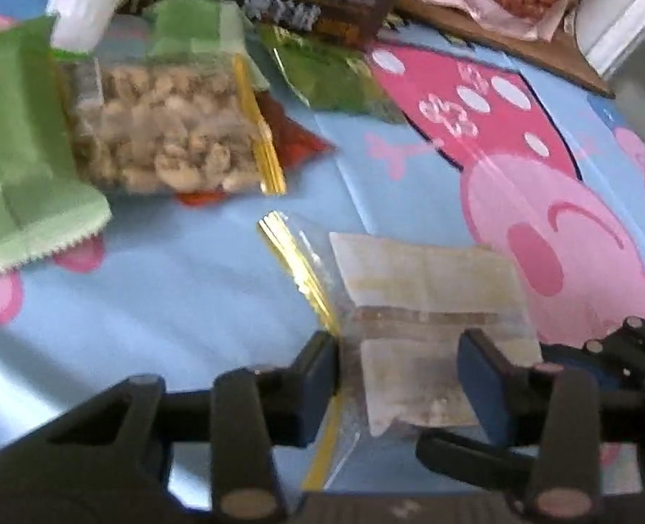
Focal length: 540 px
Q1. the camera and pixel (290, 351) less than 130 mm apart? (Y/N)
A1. N

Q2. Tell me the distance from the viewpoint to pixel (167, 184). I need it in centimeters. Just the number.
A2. 18.5

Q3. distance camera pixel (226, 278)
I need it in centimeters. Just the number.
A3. 19.0

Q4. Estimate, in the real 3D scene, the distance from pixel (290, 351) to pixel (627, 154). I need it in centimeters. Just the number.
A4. 42.7

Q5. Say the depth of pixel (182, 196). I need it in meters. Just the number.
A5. 0.202

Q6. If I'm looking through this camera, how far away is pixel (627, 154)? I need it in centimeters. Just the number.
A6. 45.1

